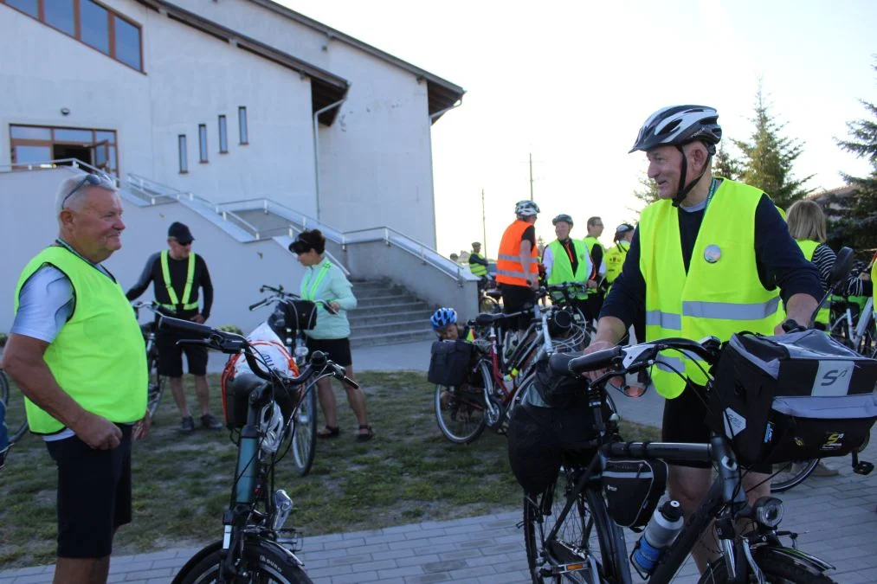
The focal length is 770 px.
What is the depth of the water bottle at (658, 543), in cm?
260.2
